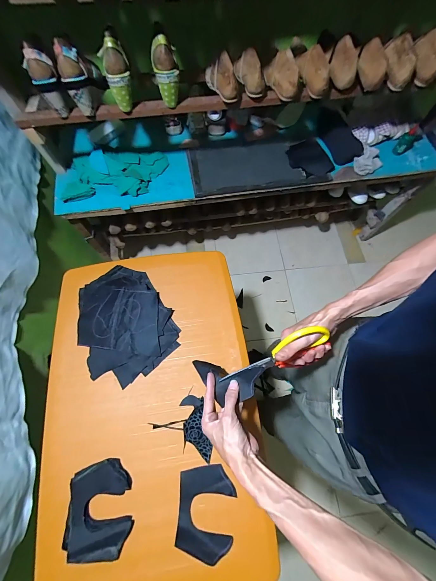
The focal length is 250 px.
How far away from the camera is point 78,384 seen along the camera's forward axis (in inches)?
23.79

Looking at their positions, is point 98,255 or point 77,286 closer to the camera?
point 77,286

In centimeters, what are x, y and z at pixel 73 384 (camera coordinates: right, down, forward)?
(-35.5, 23.2, 60.6)

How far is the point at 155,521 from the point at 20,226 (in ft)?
2.881

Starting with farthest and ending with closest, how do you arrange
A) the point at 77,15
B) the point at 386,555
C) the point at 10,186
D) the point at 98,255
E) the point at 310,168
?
the point at 98,255 → the point at 310,168 → the point at 10,186 → the point at 77,15 → the point at 386,555

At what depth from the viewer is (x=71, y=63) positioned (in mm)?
595

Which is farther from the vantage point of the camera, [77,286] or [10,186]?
[10,186]

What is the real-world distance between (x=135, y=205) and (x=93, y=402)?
2.224 feet

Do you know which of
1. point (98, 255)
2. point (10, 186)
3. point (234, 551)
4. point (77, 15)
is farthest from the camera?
point (98, 255)

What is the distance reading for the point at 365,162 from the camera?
1006 mm

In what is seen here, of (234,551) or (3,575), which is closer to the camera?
(234,551)

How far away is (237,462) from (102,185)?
0.986 metres

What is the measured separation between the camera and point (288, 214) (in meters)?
1.392

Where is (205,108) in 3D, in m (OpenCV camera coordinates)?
(-0.041, -0.575, 0.779)

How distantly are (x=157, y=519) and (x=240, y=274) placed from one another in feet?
3.812

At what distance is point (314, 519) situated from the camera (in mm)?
308

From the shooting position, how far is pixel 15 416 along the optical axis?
0.635 meters

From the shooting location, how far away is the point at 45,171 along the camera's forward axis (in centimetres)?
99.5

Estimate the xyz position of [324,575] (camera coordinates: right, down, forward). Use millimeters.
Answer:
(117, 313, 270)

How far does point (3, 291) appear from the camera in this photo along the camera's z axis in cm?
69.2

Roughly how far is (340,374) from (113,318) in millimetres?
536

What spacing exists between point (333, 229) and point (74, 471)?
178.7 centimetres

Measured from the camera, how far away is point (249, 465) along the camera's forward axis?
1.218ft
